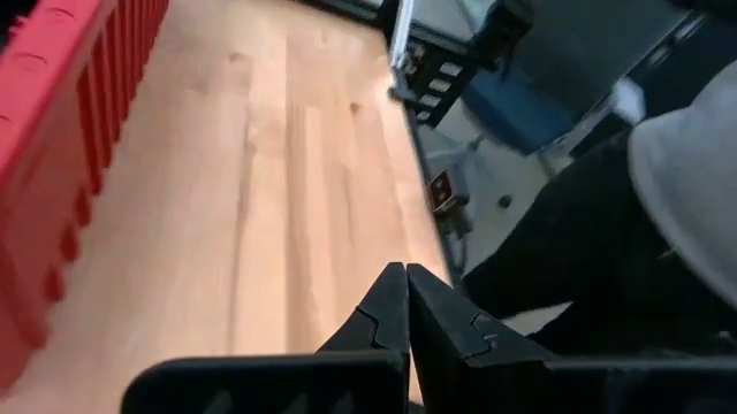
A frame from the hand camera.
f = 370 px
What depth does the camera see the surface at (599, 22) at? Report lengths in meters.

1.57

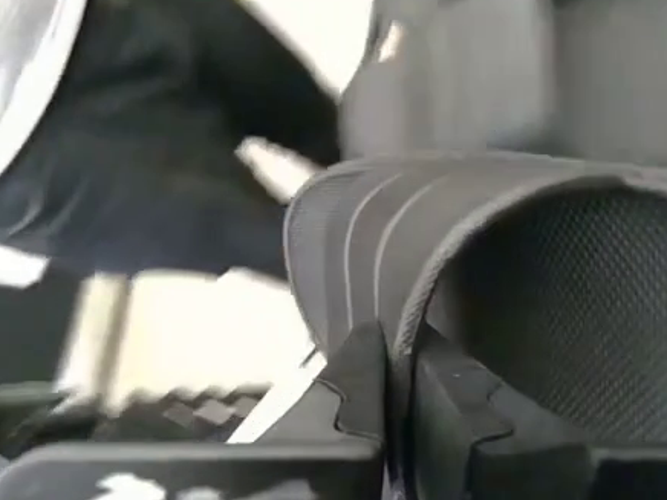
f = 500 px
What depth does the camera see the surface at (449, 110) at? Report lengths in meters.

0.26

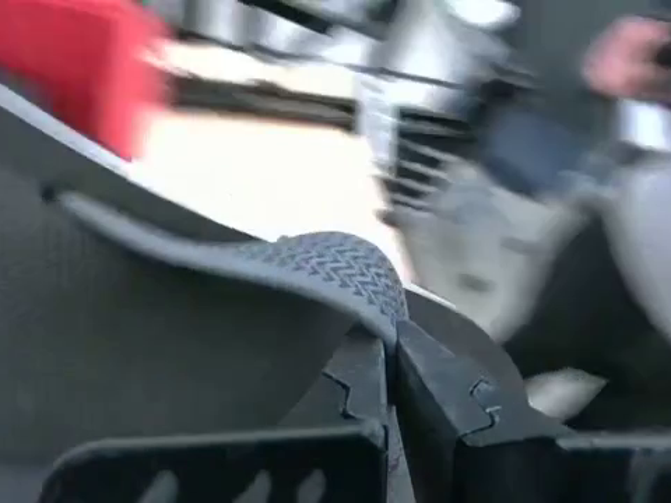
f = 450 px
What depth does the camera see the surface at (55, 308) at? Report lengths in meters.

0.14

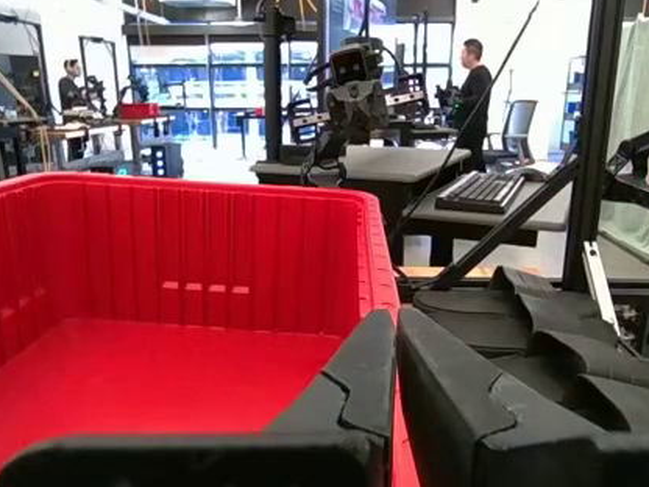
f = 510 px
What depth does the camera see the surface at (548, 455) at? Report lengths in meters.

0.04

